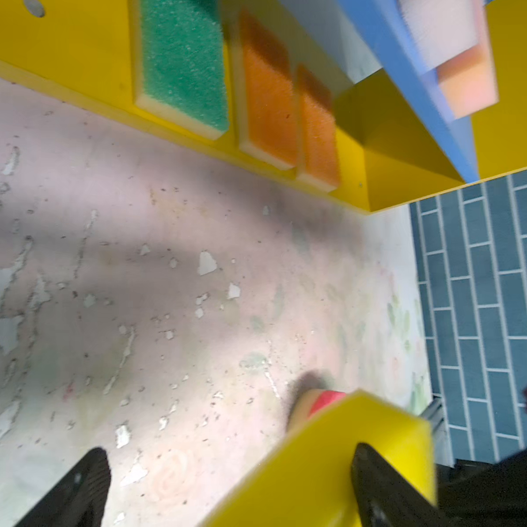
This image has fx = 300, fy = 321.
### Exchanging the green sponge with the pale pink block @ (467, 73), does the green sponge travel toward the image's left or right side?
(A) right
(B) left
(A)

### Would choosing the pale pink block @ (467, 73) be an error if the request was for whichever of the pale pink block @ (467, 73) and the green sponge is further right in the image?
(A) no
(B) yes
(A)

